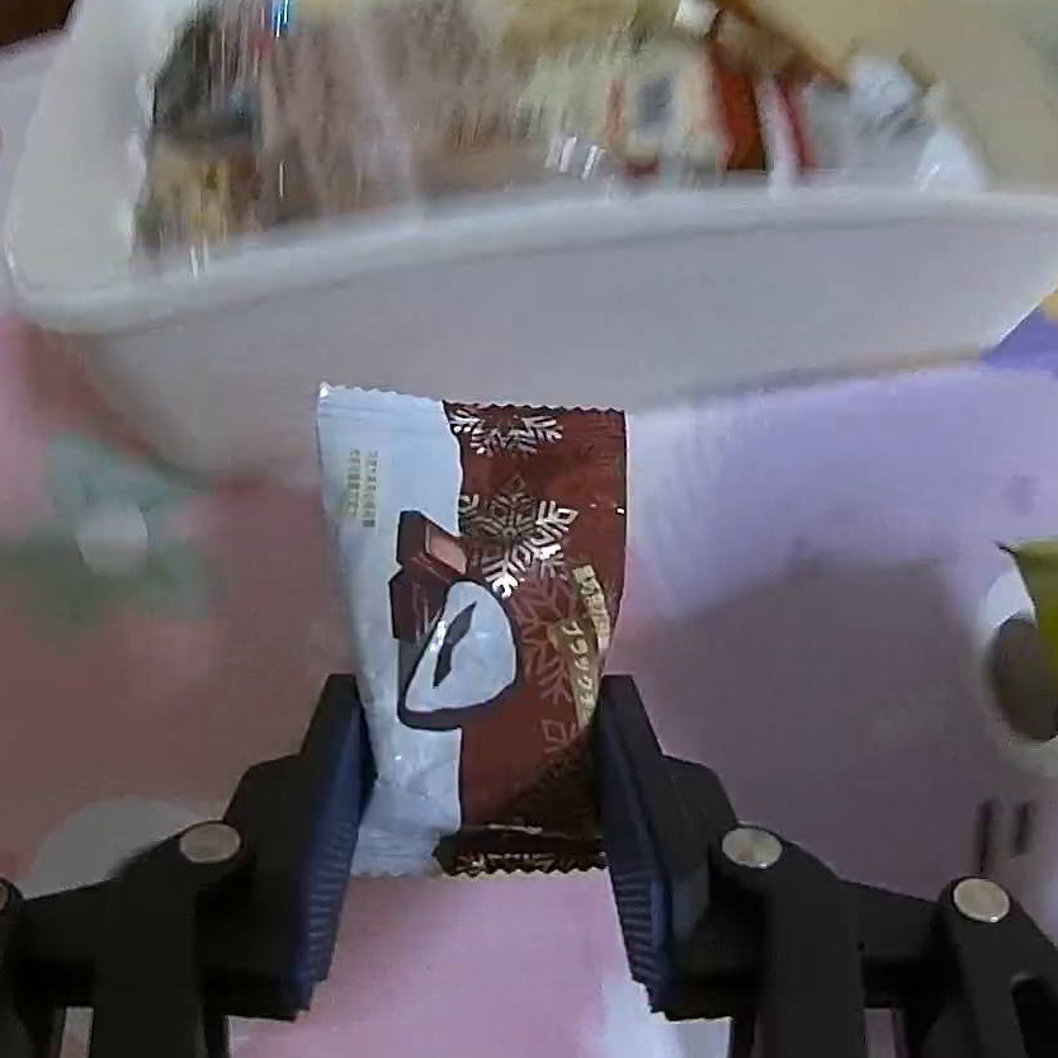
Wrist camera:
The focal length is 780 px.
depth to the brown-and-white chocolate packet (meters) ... 0.12
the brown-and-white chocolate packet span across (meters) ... 0.04
